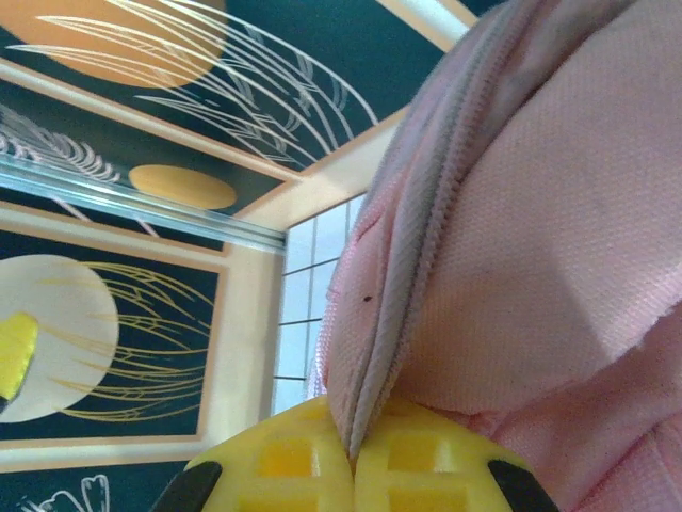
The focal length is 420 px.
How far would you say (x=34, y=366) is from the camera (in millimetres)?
645

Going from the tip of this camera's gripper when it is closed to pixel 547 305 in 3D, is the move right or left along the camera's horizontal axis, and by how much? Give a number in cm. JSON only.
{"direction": "right", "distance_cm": 3.8}

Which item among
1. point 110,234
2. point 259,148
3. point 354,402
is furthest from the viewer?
point 110,234

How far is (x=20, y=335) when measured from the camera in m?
0.324

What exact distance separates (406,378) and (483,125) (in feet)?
0.172

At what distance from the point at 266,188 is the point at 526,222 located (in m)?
0.661

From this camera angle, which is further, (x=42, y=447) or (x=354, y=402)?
(x=42, y=447)

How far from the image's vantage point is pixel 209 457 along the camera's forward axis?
0.065 meters

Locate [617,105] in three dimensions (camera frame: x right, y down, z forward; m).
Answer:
(0.048, -0.027, 0.072)

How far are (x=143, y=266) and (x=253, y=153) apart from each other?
0.333m

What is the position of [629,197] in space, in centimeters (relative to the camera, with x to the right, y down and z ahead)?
(5.2, -1.1, 7.5)

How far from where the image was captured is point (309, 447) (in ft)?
0.228

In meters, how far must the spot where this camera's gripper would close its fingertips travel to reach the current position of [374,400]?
0.027

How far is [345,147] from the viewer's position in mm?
569

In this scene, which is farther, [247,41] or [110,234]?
[110,234]

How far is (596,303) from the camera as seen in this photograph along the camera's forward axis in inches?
3.24

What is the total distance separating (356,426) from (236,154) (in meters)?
0.583

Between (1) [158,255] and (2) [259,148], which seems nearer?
(2) [259,148]

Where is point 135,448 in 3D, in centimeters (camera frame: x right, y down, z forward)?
(-34.8, 31.9, 70.9)

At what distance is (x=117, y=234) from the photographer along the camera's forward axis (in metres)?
0.749

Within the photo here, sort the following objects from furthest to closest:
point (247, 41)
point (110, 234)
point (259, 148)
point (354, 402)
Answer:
point (110, 234) > point (259, 148) > point (247, 41) > point (354, 402)

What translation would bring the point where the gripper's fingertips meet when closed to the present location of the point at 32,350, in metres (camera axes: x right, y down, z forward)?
(-0.245, 0.036, 0.236)

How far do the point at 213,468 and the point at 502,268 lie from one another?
5.9cm

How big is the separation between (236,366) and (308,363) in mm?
194

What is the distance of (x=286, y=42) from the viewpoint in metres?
0.396

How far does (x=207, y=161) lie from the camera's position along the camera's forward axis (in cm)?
63.0

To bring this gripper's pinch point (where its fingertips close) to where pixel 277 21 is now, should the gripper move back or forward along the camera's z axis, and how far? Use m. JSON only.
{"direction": "forward", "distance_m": 0.281}
